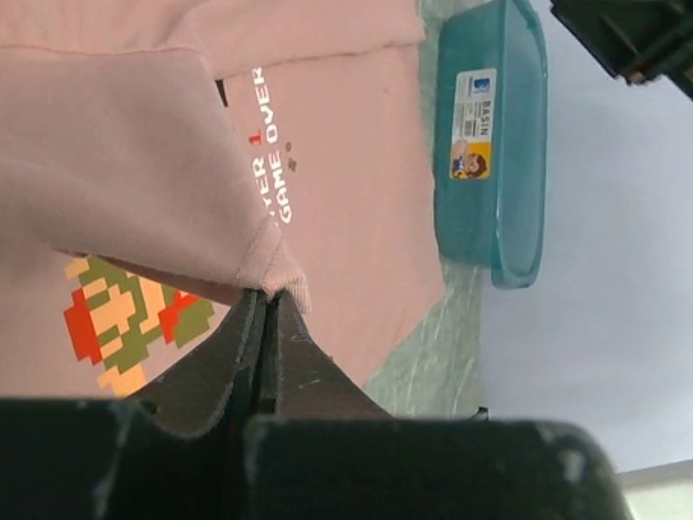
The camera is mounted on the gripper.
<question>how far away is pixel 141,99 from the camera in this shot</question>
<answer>Around 202 millimeters.</answer>
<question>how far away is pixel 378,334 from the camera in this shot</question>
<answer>Around 593 millimeters.</answer>
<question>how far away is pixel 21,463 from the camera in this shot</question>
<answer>Around 31 millimeters.</answer>
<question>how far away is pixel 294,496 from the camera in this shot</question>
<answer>Around 31 millimeters.</answer>
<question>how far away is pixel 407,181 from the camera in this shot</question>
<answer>Around 639 millimeters.</answer>
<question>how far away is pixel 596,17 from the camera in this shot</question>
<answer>Around 486 millimeters.</answer>
